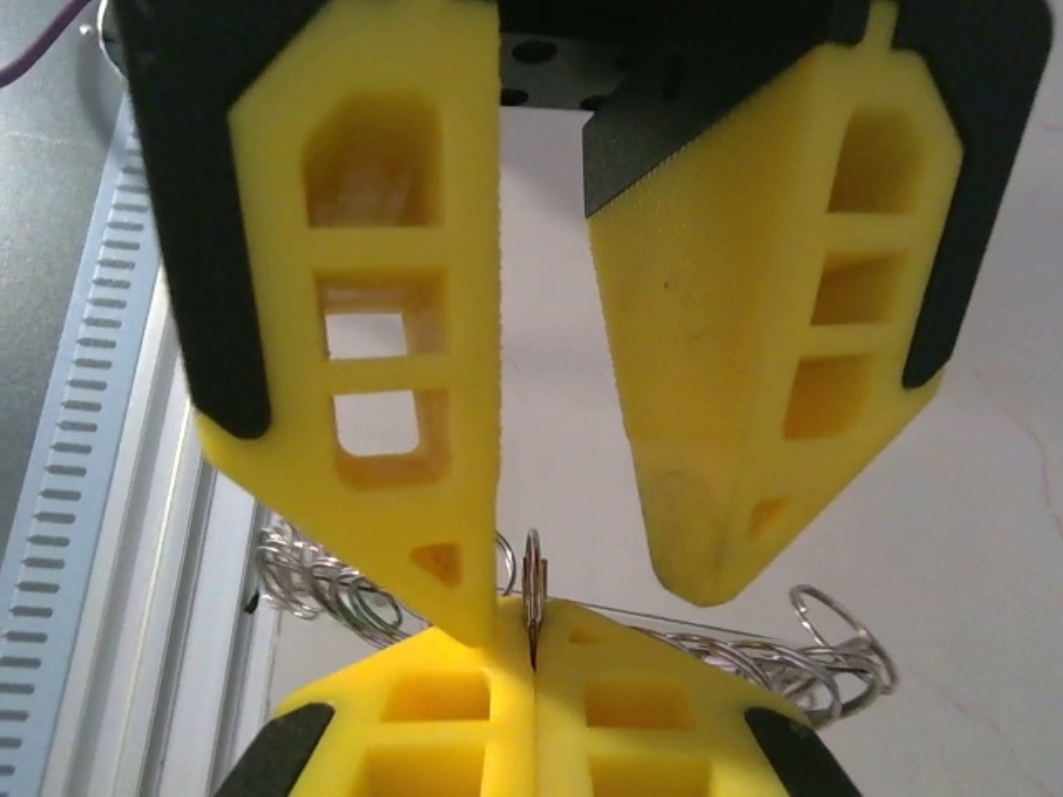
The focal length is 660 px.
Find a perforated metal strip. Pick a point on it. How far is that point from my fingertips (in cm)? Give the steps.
Where the fingertips would meet: at (537, 631), depth ≈ 9.4 cm
Perforated metal strip: at (45, 568), depth ≈ 30.3 cm
Ahead = object depth − fingertip depth = 30.3 − 9.4 = 20.9 cm
Right of the fingertips ≈ -22.8 cm
Down from the fingertips ≈ 4.6 cm
Total distance = √(ahead² + right² + down²) = √(20.9² + (-22.8)² + 4.6²) = 31.3 cm
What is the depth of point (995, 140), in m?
0.06
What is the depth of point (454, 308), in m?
0.06
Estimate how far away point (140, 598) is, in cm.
30.5
